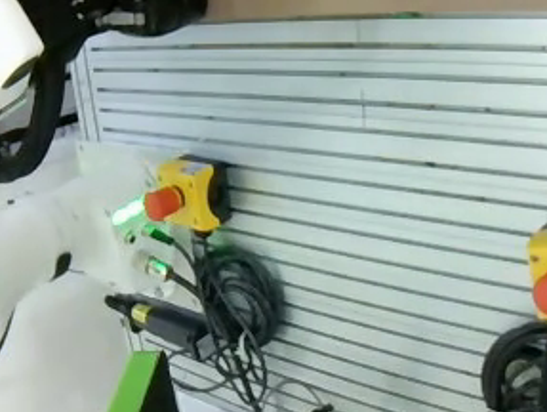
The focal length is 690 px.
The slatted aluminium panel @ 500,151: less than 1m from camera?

yes

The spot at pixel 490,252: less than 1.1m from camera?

yes

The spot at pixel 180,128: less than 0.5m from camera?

no

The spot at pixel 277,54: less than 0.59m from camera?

no

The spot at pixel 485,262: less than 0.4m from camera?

no

